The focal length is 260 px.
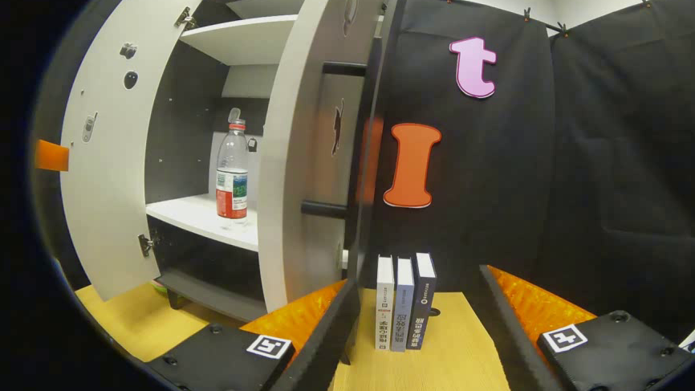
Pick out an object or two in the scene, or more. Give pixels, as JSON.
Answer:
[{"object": "yellow wooden table", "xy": [416, 386]}]

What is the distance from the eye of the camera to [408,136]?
30.91 inches

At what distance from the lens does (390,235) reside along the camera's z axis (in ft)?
2.802

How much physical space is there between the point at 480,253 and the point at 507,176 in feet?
1.095

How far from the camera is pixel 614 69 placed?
39.6 centimetres

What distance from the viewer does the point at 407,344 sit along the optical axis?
1.749ft

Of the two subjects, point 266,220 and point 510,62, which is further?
point 510,62

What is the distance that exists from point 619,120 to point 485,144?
0.522m

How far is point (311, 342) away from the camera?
8.5cm

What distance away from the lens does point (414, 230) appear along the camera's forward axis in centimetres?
84.0

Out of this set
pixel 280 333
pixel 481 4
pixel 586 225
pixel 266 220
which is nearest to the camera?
pixel 280 333

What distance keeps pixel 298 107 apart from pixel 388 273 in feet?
1.612

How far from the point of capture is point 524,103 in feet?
2.340

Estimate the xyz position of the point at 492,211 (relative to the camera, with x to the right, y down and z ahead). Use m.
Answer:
(0.497, 0.075, 0.786)

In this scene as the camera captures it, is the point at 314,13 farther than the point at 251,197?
No

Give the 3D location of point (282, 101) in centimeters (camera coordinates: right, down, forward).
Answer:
(-3.6, -5.2, 12.0)

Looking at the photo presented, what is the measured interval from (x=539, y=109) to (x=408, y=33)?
2.002 feet

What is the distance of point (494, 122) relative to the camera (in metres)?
0.746
